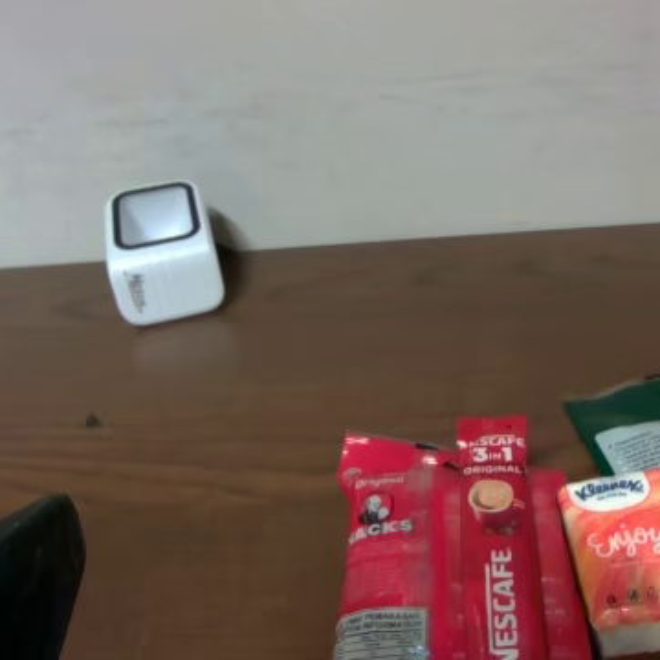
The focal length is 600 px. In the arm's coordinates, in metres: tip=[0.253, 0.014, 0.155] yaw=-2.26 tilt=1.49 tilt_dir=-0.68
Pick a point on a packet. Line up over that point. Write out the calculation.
Packet: pixel (622, 510)
Where the gripper would land: below the picture
Gap right in the picture ≈ 0.094 m
Gap up in the picture ≈ 0.122 m
Picture right, in the arm's axes = (cos(yaw), sin(yaw)) = (cos(-2.26), sin(-2.26)) = (-0.636, -0.772)
Picture up, in the arm's axes = (-sin(yaw), cos(yaw)) = (0.772, -0.636)
Move = gap right · picture right + gap up · picture up = 0.094 · (-0.636, -0.772) + 0.122 · (0.772, -0.636) = (0.034, -0.150) m
New position = tip + move = (0.253, 0.014) + (0.034, -0.150) = (0.287, -0.136) m
Distance to move = √(0.034² + (-0.150)²) = 0.154 m
Already lined up (within 0.02 m)? 0.154 ≥ 0.02, so no
